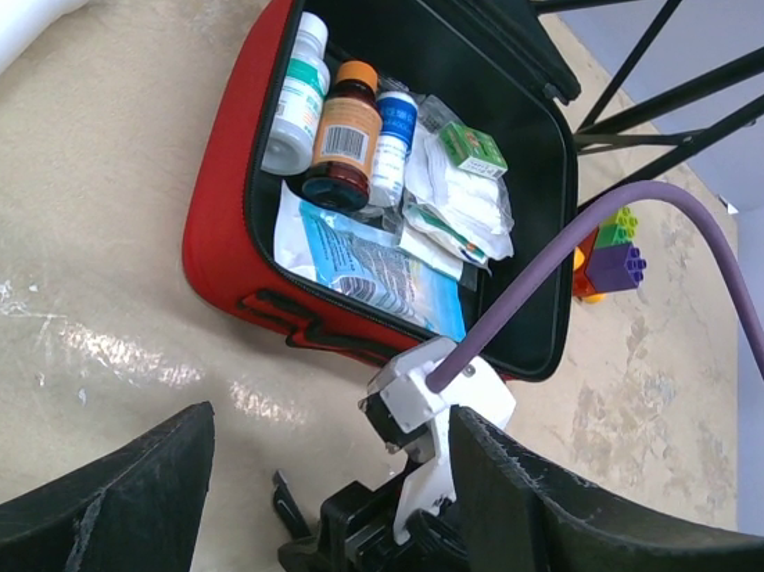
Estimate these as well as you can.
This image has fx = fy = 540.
Should the TCP slide left or right to align with the white bottle at (305, 85)? Format: JSON
=> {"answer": "left"}
What's the distance from the claw tips to the medicine kit at (431, 40), in mm? Format: JSON
=> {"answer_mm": 323}
gripper to the orange cap at (361, 71): go left or go right? Format: JSON
=> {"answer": "right"}
In this image, is the pale blue packet at (355, 258) less than 400 millimeters from the tips of the fingers? Format: JSON
=> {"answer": true}
